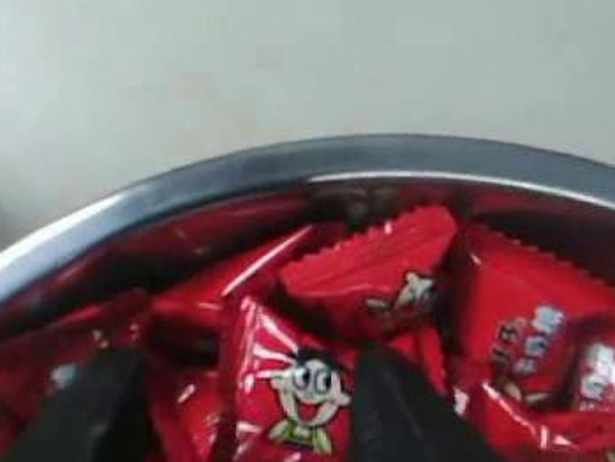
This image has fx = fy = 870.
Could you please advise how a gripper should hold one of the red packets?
Gently, without crushing it
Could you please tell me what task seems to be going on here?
The gripper seems to be reaching in to pick up a small wrapped item.
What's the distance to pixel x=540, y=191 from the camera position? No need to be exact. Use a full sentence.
In this image, the depth of pixel x=540, y=191 is roughly 146 mm.
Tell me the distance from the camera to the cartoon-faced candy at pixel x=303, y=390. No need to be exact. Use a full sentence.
From the lens, the cartoon-faced candy at pixel x=303, y=390 is about 143 mm away.
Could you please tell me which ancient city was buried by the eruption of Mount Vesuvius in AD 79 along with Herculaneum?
Pompeii was buried by that eruption along with Herculaneum.
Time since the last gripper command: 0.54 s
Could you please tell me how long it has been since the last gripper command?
It has been 0.54 s since the last gripper command.
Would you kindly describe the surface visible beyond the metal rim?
A plain, pale surface
